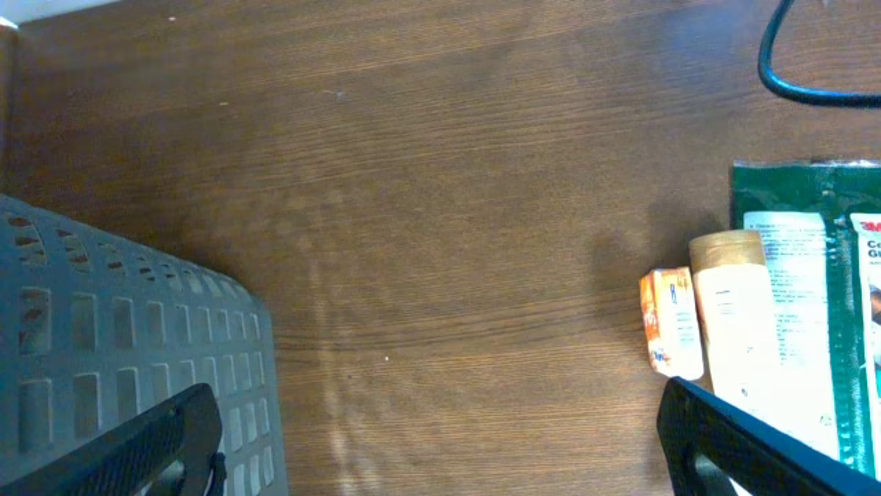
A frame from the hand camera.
The forward distance from the fingertips along the approach axis to the grey perforated basket at (x=130, y=324) is 11.2 cm.
The sideways correction needed to align the end effector with the grey perforated basket at (x=130, y=324) is 15.6 cm to the left.
